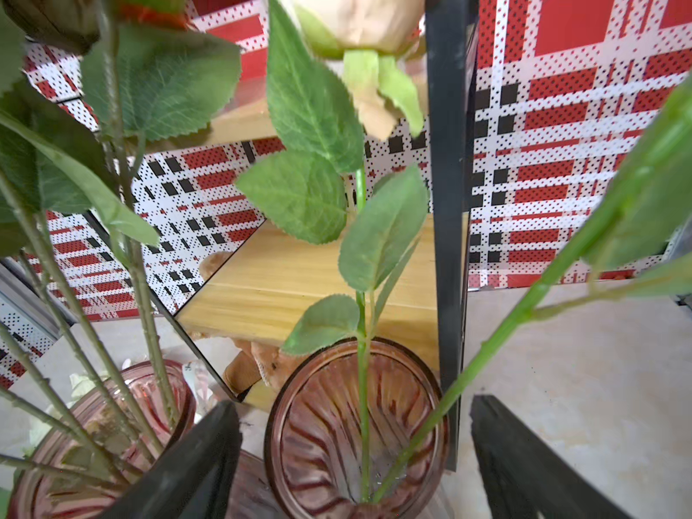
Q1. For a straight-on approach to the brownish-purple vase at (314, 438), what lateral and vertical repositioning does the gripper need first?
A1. Adjust 2.4 cm to the left and 8.1 cm down.

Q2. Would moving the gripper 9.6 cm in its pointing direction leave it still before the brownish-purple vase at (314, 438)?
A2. no

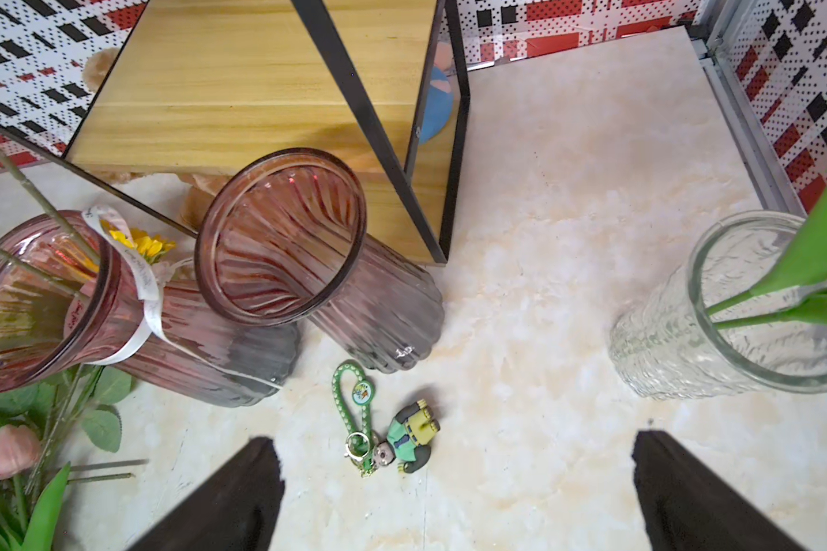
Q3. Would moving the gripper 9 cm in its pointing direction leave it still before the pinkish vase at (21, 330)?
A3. yes

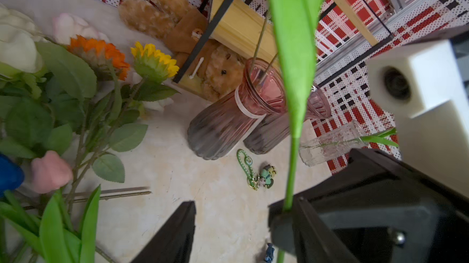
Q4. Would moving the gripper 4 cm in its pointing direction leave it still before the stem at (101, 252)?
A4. yes

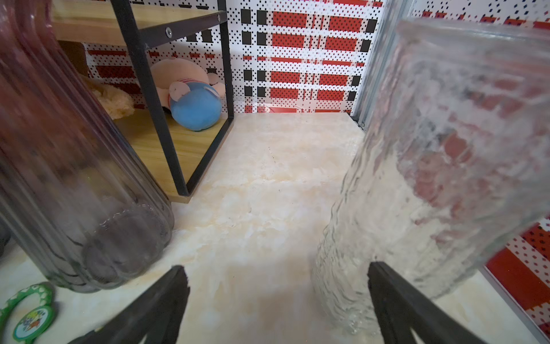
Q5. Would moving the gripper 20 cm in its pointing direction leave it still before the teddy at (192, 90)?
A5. yes

